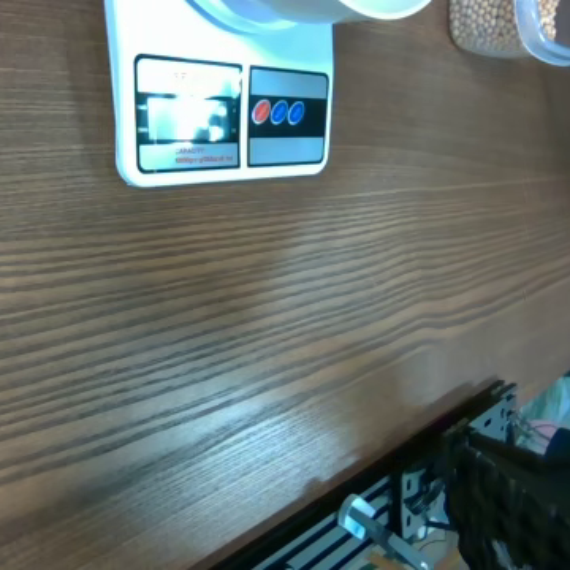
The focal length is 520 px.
Q: Which direction, up or down in its own view, must the hand go to point right at the white square scale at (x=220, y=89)? Format: JSON
A: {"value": "up"}
Q: Question for the scene: gripper goes 30 cm ahead in its facing direction — is the white square scale still beyond it? Format: JSON
A: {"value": false}
